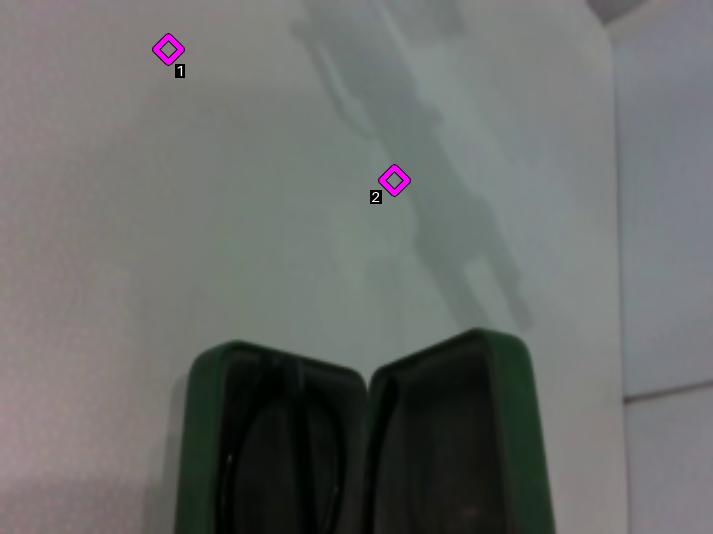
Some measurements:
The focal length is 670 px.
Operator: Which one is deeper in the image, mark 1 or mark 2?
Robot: Mark 2 is deeper.
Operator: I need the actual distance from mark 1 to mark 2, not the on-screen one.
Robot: Best guess: 5.4 inches.
